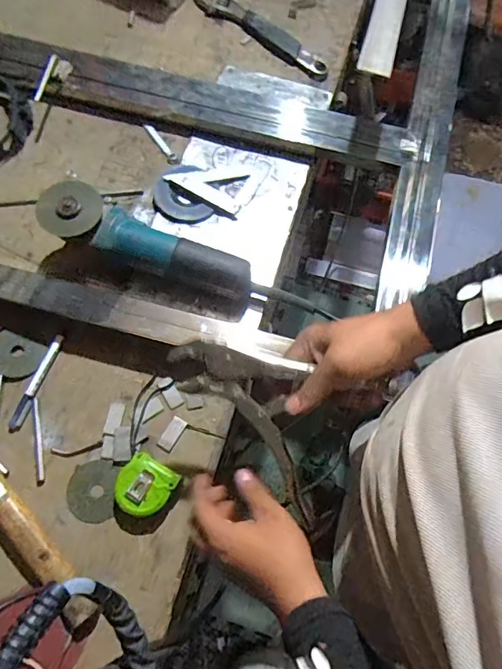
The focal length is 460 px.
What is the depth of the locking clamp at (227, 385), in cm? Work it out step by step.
Edge pixels: (167, 356), (314, 518)
Actual span ≈ 21.3 cm
Span in the image = sqrt((314 - 167)^2 + (518 - 356)^2) = 219 px
Distance = focal length * actual span / span in the image = 460 * 21.3 / 219 = 44.7 cm
